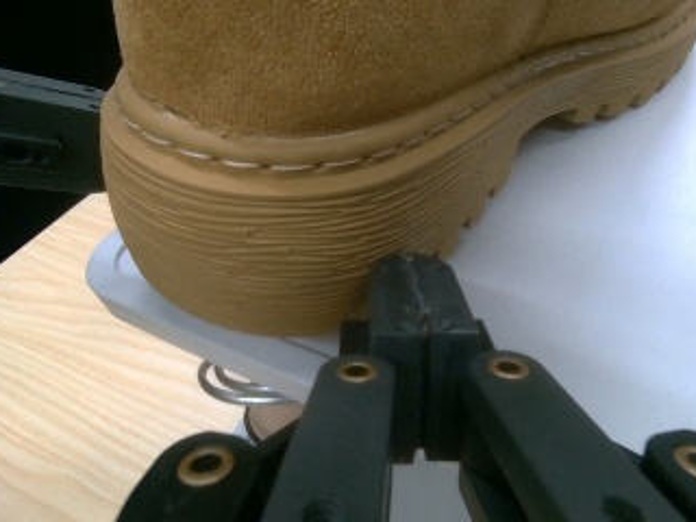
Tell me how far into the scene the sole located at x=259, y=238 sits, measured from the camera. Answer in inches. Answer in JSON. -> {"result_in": 4.3}
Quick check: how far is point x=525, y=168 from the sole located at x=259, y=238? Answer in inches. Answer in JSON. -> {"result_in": 4.5}
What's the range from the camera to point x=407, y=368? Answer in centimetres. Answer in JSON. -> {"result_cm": 7.6}
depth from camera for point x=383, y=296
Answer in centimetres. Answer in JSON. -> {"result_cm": 8.7}
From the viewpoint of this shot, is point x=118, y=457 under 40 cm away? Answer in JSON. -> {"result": true}
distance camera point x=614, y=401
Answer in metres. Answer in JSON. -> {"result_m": 0.098}
